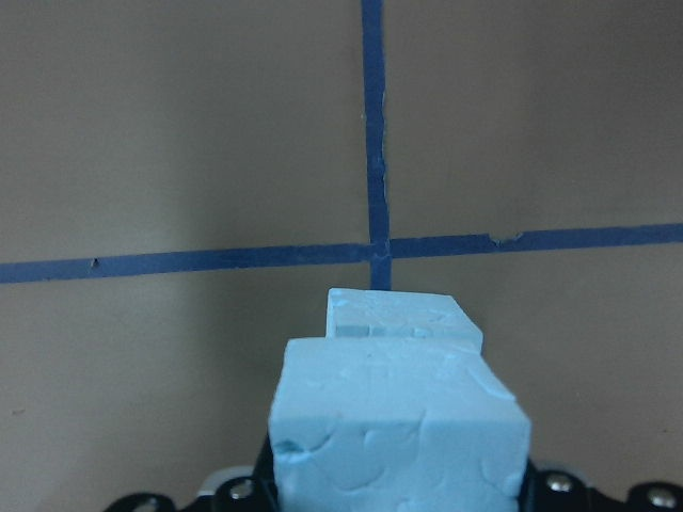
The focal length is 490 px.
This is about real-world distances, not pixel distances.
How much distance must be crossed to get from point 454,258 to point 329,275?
0.062 m

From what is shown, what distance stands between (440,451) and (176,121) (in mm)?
185

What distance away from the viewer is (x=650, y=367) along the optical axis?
0.256m

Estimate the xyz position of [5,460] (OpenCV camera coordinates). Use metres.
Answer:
(-0.177, 0.106, 0.256)

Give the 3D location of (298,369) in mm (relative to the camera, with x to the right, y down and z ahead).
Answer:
(-13, 31, 137)

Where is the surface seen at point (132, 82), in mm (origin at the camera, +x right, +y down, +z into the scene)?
(-95, -79, 223)

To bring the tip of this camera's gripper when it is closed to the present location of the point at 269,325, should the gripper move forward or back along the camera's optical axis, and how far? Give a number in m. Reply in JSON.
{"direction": "forward", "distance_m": 0.086}

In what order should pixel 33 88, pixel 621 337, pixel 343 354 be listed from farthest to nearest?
pixel 621 337
pixel 33 88
pixel 343 354

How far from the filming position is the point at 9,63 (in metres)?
0.220

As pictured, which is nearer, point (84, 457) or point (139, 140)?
point (139, 140)

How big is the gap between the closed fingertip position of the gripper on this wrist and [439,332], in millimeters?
48

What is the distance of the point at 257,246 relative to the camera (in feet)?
0.781

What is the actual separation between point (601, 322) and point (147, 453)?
243mm

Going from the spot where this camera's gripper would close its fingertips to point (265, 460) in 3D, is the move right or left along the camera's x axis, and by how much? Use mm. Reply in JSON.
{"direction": "left", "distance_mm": 31}

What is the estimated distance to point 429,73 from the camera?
225 millimetres

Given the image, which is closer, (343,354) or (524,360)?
(343,354)

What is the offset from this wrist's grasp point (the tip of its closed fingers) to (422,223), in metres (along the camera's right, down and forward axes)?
(0.025, -0.074, 0.078)

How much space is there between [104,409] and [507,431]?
21.6cm

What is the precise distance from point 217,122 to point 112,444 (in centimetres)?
17.3

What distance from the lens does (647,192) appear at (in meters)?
0.238

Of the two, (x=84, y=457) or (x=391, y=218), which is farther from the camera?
(x=84, y=457)

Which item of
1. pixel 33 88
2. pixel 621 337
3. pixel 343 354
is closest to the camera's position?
pixel 343 354

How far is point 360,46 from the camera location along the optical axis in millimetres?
222

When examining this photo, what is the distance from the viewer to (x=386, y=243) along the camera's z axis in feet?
0.785

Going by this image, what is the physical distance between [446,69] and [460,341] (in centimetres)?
13.1

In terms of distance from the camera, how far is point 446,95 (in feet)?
0.744

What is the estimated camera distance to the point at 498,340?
9.87 inches
